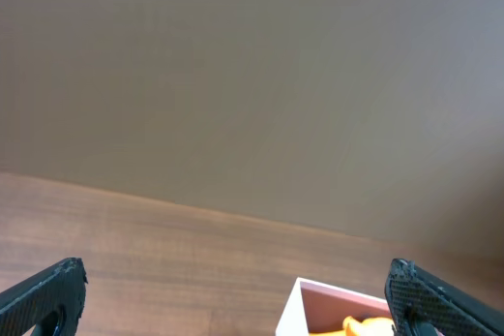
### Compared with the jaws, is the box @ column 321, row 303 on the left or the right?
right

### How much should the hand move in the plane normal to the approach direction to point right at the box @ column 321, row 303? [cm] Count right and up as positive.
(10.5, -25.9)

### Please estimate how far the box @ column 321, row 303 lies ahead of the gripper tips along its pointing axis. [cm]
20.4

